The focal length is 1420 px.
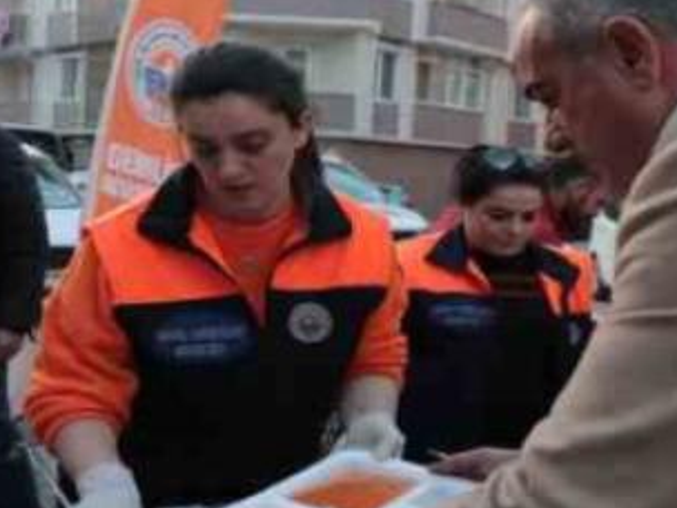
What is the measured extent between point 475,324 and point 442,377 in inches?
6.5

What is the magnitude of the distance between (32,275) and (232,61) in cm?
266

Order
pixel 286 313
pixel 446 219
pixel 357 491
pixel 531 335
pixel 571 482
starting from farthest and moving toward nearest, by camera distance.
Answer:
pixel 446 219 → pixel 531 335 → pixel 286 313 → pixel 357 491 → pixel 571 482

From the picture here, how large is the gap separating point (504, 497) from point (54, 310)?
47.4 inches

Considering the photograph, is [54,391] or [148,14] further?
[148,14]

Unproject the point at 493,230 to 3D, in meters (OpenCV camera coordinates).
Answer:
(0.41, -0.06, 3.76)

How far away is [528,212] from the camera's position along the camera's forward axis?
3.78 meters

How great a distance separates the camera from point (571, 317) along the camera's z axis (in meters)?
3.68

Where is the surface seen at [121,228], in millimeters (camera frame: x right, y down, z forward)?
(-368, -44, 2428)

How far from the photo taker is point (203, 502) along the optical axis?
244 cm

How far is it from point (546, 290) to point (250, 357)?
57.9 inches

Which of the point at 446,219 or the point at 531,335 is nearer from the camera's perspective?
the point at 531,335

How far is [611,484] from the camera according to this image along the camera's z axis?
1346 mm

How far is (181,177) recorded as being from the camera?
253 centimetres

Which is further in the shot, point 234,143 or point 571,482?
point 234,143

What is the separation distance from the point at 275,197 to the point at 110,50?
34.1 m

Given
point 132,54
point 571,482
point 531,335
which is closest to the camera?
point 571,482

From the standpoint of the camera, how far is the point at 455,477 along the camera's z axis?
2179 millimetres

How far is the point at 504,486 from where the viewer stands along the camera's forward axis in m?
1.44

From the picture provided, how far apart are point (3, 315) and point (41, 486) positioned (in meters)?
0.68

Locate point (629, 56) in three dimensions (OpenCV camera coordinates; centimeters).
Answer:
(33, -22, 158)

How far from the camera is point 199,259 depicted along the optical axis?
2404mm

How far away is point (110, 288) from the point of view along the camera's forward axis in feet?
7.76
